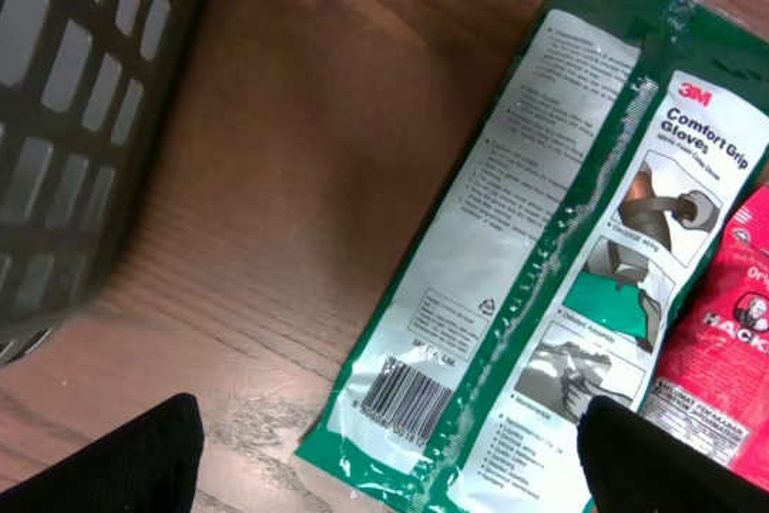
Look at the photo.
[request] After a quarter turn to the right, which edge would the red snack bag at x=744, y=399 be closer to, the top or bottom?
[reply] bottom
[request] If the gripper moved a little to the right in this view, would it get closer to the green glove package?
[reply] yes
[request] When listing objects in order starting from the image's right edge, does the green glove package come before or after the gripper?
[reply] before
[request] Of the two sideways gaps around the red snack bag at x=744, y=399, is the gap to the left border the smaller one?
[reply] no
